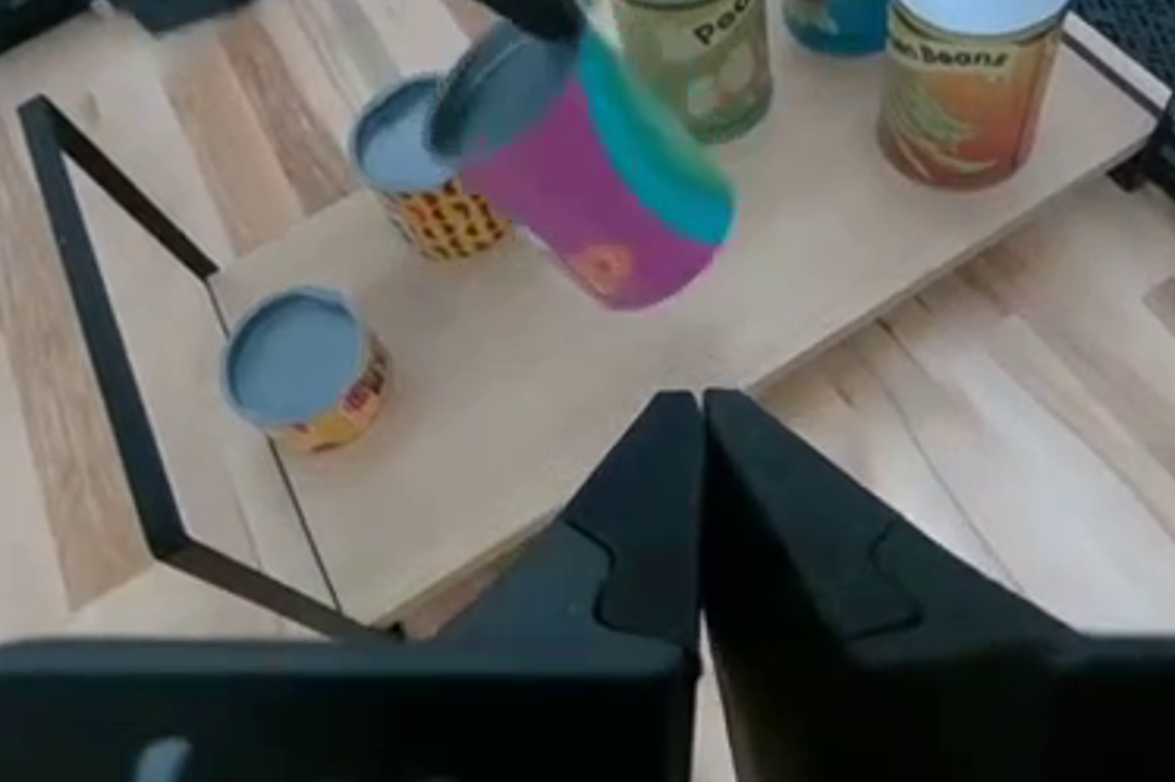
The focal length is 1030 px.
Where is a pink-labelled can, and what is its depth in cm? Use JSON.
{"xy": [563, 142], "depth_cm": 29.5}
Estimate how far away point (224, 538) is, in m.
0.475
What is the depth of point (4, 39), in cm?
68.4
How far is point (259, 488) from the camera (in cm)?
48.5
